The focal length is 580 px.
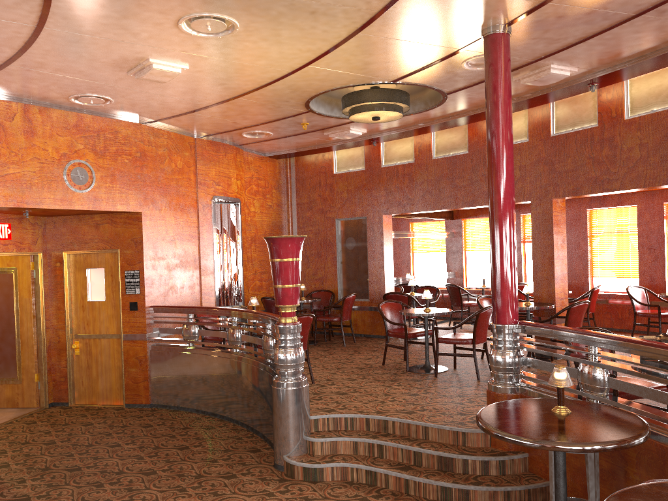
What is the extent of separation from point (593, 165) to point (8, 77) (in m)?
6.32

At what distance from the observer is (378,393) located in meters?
5.97

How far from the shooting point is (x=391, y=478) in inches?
178

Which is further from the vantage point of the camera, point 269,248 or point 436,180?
point 436,180

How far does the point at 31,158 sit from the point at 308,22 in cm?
361

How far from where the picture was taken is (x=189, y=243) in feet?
26.4

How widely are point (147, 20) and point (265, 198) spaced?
18.9ft

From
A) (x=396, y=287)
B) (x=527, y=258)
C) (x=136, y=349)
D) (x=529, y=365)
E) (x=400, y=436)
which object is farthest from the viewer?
(x=527, y=258)

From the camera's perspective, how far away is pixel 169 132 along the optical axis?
304 inches

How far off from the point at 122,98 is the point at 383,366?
4.37 metres

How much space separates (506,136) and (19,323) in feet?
20.9

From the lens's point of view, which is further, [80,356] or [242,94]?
[80,356]

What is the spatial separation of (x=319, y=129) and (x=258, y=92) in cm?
204

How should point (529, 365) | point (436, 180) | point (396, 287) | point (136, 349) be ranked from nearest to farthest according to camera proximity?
point (529, 365)
point (136, 349)
point (436, 180)
point (396, 287)

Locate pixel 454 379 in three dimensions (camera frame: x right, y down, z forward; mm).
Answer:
(1341, 1353, 6443)

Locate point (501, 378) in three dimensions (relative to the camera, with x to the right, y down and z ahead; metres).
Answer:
(1.33, 0.94, 4.57)

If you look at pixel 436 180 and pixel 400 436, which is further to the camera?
pixel 436 180

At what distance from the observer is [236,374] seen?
20.9 ft

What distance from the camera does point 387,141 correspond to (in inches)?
352

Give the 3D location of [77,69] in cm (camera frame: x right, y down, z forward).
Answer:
(-233, -171, 524)

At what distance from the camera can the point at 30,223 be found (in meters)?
7.21

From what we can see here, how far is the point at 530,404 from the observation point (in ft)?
10.9

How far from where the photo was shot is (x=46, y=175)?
6.29 meters
